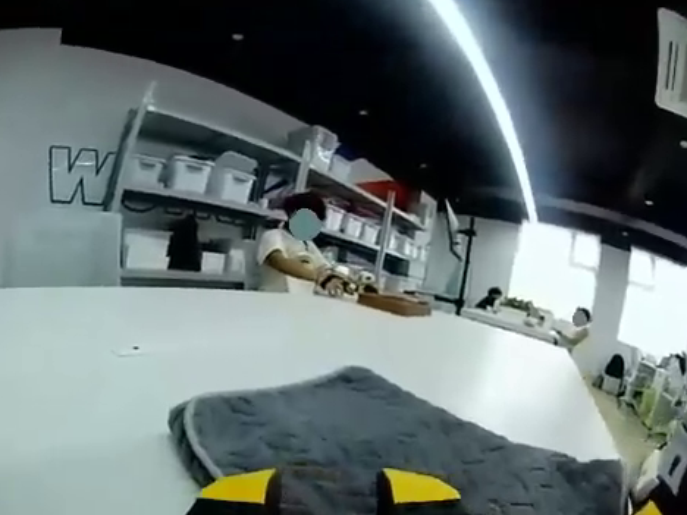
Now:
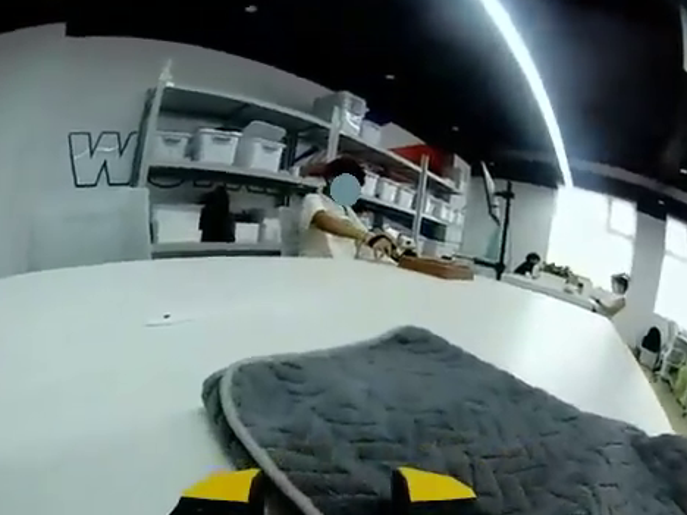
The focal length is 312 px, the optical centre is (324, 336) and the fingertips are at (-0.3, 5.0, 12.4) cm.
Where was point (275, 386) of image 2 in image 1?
[230, 417]
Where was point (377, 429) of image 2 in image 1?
[312, 455]
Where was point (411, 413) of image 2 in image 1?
[343, 442]
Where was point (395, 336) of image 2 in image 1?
[340, 376]
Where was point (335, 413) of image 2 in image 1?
[278, 440]
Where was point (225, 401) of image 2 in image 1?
[188, 428]
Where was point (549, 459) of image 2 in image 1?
[469, 484]
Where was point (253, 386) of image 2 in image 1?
[211, 416]
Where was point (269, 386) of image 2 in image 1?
[225, 417]
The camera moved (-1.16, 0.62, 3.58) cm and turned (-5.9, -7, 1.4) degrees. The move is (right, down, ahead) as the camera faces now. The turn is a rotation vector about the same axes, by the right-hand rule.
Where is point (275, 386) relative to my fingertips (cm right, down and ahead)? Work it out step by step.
In image 1: (230, 417)
Lens distortion: small
Corrected for the turn = (230, 417) rotated by (5.9, 7, -1.4) degrees = (273, 383)
Parallax in y = 383 - 386 = -3 px, too small to triangulate
Estimated depth ≈ 19.7 cm
Right of the camera = (x - centre x) · depth / focal length = (275 - 324) · 19.7 / 312 = -3.1 cm
Down from the camera = (y - centre y) · depth / focal length = (386 - 336) · 19.7 / 312 = 3.2 cm
From the fingertips = (right, down, depth) - fingertips = (-3.1, 3.2, 19.7) - (-0.3, 5.0, 12.4) = (-2.8, -1.8, 7.3) cm
Is that point where the fingertips would close? no
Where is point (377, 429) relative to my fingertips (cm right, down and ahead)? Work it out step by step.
In image 1: (312, 455)
Lens distortion: too large to triangulate
Estimated depth ≈ 16.8 cm
Right of the camera ≈ 3.0 cm
Down from the camera ≈ 5.2 cm
From the fingertips = (right, down, depth) - fingertips = (3.0, 5.2, 16.8) - (-0.3, 5.0, 12.4) = (3.3, 0.2, 4.4) cm
Is that point where the fingertips would close? no
